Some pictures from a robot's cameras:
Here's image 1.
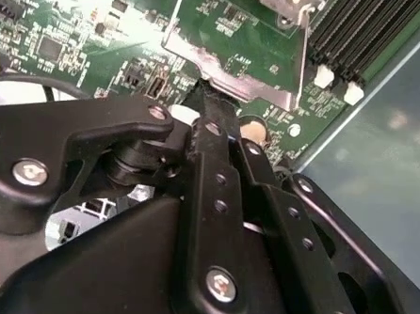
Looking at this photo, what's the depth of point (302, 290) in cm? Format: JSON {"value_cm": 7.5}
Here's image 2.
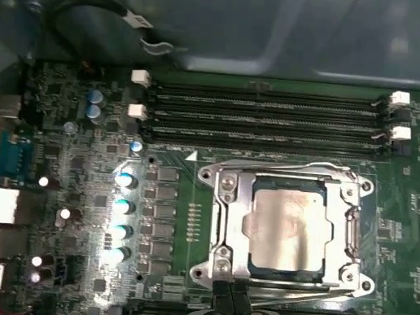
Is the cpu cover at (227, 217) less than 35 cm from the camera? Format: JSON {"value": true}
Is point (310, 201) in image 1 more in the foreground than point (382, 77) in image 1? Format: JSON {"value": true}
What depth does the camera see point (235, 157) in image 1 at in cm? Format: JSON {"value_cm": 12.7}
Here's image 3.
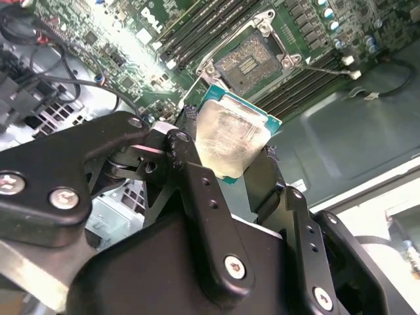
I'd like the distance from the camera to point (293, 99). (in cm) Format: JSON {"value_cm": 31.2}
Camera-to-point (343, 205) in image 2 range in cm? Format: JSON {"value_cm": 17.9}
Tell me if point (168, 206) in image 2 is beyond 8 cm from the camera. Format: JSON {"value": true}
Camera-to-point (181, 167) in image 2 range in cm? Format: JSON {"value_cm": 18.7}
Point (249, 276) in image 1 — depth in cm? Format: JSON {"value_cm": 7.1}
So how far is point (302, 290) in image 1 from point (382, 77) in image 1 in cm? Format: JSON {"value_cm": 16.6}
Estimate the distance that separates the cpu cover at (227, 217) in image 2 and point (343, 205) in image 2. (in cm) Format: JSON {"value_cm": 6.5}
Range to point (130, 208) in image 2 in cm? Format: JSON {"value_cm": 17.7}
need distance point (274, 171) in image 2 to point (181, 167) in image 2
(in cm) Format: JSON {"value_cm": 5.4}
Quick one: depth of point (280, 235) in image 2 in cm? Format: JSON {"value_cm": 17.3}
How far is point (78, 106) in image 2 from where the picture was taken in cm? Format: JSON {"value_cm": 19.3}
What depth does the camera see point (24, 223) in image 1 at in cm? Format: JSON {"value_cm": 6.6}
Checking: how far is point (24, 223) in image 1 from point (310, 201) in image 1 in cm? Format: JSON {"value_cm": 8.1}
